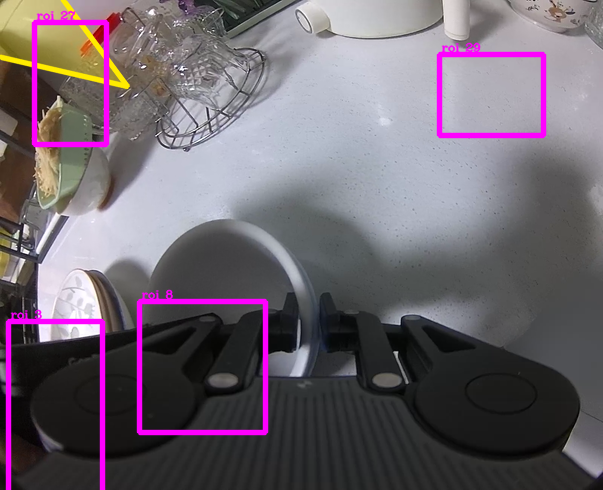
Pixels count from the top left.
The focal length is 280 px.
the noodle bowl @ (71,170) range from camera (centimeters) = 23.8
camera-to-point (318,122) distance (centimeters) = 22.7
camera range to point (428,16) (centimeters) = 20.1
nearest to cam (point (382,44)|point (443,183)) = point (443,183)
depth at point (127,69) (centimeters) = 26.1
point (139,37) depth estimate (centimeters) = 21.9
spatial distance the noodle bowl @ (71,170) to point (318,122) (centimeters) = 28.9
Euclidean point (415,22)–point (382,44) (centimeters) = 4.5
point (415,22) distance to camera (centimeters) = 20.7
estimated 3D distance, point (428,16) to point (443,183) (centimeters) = 19.2
